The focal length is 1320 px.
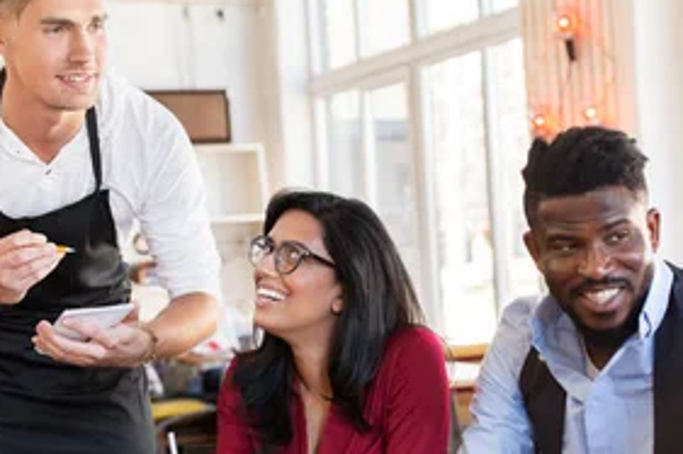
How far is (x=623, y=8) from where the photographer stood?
5.29m

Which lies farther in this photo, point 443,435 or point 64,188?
point 64,188

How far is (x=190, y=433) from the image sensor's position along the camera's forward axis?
4.92 meters

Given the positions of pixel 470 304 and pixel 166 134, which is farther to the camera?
pixel 470 304

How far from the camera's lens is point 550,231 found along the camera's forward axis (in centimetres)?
216

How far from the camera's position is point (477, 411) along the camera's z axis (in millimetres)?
2257

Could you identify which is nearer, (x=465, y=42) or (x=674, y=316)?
(x=674, y=316)

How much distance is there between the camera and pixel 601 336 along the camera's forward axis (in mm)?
2185

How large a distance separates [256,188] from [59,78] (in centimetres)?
632

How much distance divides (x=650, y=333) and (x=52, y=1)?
130 centimetres

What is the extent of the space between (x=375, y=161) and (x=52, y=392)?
5754 mm

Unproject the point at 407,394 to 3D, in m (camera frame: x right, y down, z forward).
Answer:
(0.12, 0.30, 2.35)

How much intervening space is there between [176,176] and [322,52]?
238 inches

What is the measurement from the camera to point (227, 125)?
8.70 m

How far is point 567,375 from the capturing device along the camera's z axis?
2.16 meters

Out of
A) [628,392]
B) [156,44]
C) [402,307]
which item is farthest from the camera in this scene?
[156,44]

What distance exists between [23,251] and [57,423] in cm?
46

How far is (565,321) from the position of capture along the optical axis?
7.38ft

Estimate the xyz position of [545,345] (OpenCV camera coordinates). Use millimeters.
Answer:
(342, 200, 2214)

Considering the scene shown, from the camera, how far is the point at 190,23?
8870mm

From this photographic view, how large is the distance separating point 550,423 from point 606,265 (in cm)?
28

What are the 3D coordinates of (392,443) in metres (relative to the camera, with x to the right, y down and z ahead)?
(0.09, 0.38, 2.31)

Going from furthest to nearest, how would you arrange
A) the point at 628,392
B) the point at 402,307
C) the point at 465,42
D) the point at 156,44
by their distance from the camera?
the point at 156,44
the point at 465,42
the point at 402,307
the point at 628,392
